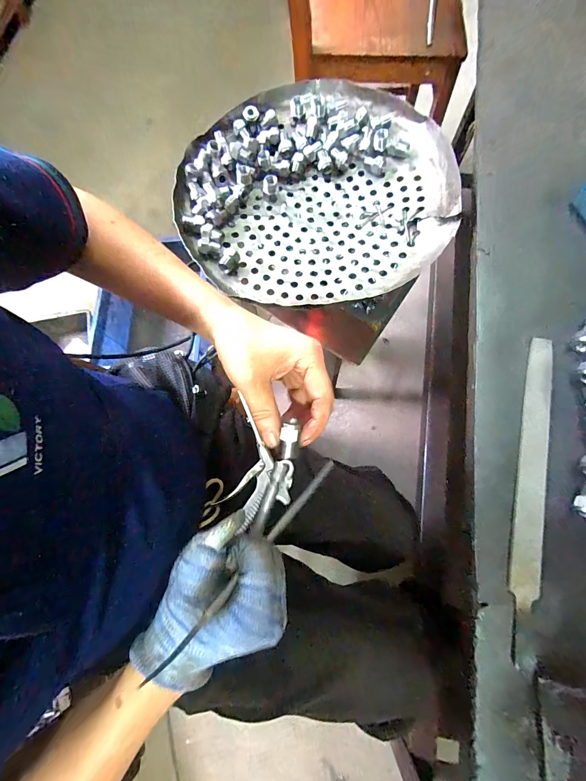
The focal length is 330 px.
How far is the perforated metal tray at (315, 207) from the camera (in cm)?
47.6
